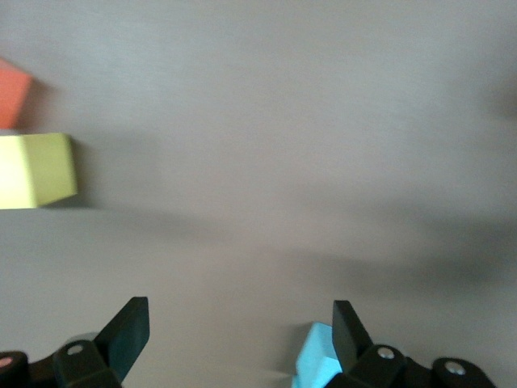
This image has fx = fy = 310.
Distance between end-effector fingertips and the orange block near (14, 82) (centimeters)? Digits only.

32.1

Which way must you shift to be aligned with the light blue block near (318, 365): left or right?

right

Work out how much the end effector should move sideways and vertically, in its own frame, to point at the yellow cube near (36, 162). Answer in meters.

left: 0.198, up: 0.084

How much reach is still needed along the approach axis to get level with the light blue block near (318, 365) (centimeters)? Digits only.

12.9

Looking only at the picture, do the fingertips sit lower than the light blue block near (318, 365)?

no

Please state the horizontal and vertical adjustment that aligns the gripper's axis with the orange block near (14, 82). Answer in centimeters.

left: 23.0, up: 16.1

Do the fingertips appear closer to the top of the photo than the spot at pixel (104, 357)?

yes

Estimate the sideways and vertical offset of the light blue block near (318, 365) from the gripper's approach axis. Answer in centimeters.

right: 6.6, down: 11.3

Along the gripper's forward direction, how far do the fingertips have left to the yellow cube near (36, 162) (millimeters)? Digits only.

131

